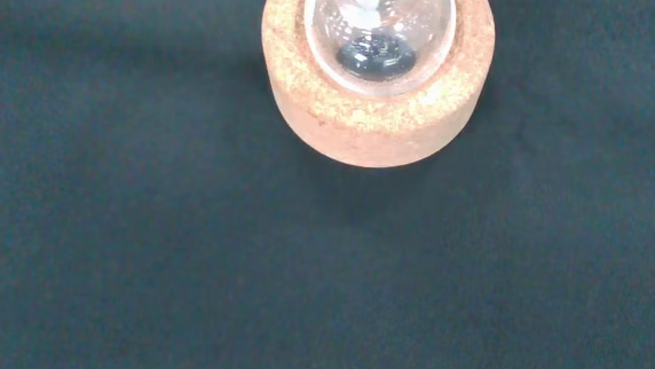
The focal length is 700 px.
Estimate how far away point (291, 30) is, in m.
0.231
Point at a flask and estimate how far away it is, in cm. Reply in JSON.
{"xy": [378, 21], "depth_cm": 21.6}
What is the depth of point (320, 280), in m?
0.234
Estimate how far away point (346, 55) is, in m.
0.225
